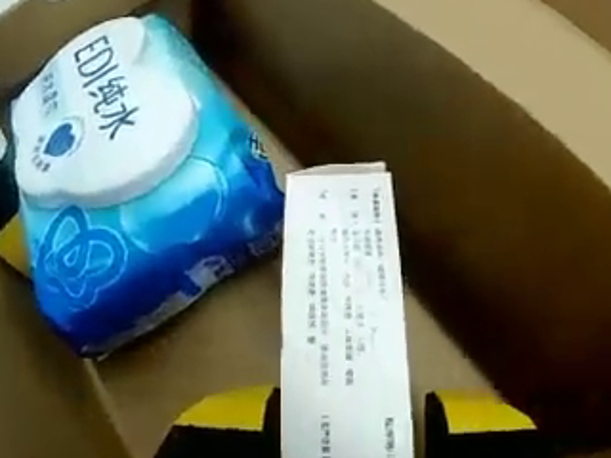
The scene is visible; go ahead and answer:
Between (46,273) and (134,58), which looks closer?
(46,273)

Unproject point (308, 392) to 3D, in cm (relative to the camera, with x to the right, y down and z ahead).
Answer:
(0.0, 3.5, 8.2)

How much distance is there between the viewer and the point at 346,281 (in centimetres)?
9.0

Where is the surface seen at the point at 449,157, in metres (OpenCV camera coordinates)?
(0.040, -0.020, 0.105)

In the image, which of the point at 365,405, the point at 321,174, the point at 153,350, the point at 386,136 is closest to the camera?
the point at 365,405

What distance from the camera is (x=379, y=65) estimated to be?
11.0cm

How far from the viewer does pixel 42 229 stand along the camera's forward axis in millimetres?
118

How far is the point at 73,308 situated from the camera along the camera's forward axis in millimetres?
113

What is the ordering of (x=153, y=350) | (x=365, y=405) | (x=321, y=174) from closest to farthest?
(x=365, y=405) → (x=321, y=174) → (x=153, y=350)

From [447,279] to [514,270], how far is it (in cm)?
3.5

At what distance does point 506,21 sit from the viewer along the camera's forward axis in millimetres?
116

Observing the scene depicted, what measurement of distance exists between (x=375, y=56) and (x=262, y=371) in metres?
0.116

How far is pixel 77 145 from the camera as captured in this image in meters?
0.122

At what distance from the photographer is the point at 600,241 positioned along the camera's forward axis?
0.073 m

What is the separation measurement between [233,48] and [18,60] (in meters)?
0.117

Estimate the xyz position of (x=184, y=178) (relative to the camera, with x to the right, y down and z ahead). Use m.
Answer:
(-0.038, -0.016, 0.122)

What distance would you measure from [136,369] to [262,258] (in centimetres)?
7.0

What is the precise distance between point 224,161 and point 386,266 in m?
0.063

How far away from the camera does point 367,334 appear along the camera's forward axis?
84mm

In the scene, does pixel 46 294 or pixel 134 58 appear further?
pixel 134 58

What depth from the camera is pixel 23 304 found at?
0.131 m

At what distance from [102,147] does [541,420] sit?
185mm

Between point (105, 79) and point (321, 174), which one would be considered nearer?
point (321, 174)
